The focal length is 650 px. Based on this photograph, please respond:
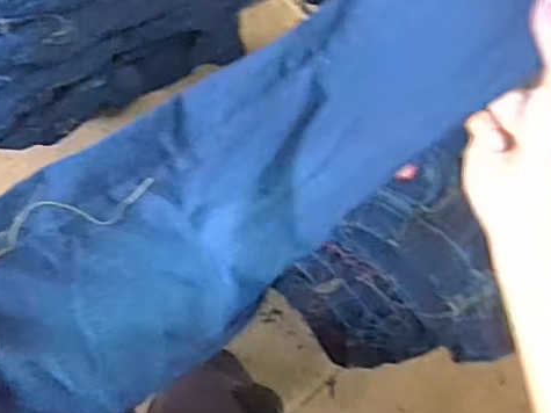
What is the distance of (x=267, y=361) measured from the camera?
4.984 feet

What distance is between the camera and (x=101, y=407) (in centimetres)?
47.1

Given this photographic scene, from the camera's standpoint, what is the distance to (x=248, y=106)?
49.7cm

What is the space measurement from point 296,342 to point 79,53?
2.885ft

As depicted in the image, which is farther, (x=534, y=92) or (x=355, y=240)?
(x=355, y=240)

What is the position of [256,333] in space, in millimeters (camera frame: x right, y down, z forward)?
(-49, 297, 1509)

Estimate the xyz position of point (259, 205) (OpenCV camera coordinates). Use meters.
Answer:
(-0.014, 0.000, 0.491)

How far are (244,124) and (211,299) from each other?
13.7 cm

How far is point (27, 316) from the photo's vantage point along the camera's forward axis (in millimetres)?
450

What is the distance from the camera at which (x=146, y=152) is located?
49.1 cm

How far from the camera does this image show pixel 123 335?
1.565 ft

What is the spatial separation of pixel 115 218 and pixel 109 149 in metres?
0.054

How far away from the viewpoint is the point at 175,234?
491mm

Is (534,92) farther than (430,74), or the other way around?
(430,74)

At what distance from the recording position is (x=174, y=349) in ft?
1.618

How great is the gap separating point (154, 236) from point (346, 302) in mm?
455

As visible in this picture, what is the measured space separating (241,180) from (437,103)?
0.471 ft

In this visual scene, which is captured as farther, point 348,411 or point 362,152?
point 348,411

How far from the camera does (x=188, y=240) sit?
19.35 inches

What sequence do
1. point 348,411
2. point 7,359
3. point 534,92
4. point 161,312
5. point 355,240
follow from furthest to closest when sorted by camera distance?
1. point 348,411
2. point 355,240
3. point 161,312
4. point 7,359
5. point 534,92

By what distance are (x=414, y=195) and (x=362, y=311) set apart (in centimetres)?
22.5

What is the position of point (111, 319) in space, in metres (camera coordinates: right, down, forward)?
(-0.124, 0.086, 0.474)

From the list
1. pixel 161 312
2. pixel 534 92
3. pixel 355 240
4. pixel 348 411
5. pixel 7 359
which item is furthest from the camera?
pixel 348 411
